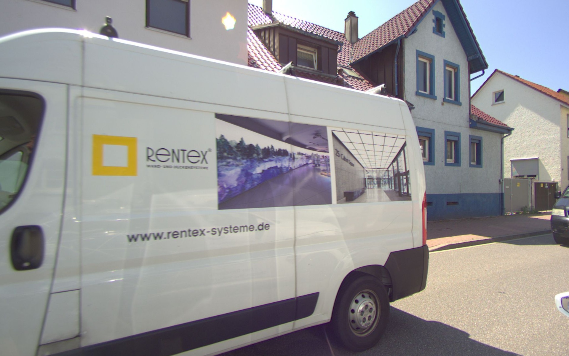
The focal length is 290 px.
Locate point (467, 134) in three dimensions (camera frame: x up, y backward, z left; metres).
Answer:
(2.08, -13.88, -8.58)

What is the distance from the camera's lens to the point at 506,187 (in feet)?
53.3

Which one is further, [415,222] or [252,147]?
[415,222]

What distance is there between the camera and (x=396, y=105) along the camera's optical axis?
3.17 meters

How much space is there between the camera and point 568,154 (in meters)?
19.7

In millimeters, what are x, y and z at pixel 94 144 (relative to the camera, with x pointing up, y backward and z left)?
(378, -3225, 2123)

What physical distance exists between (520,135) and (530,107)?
6.18ft

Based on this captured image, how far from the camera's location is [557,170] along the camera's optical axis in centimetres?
1918

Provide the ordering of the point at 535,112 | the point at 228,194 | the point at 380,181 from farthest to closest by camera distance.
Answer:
1. the point at 535,112
2. the point at 380,181
3. the point at 228,194

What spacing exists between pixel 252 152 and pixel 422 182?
2004mm

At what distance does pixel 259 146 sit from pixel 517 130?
2544 cm

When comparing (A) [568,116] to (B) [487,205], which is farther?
(A) [568,116]

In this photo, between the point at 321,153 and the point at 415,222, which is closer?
the point at 321,153

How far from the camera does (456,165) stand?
529 inches

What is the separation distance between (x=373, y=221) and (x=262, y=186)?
1197 mm

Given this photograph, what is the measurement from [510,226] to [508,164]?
45.9 feet

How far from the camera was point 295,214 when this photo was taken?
233cm

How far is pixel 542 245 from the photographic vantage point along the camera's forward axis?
7588 mm

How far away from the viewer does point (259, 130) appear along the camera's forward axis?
7.42 ft

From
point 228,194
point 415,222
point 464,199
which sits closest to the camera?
point 228,194

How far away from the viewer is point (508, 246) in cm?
754

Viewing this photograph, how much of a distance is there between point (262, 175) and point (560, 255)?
7.75m

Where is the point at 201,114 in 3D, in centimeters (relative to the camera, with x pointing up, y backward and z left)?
(45, -205, 60)
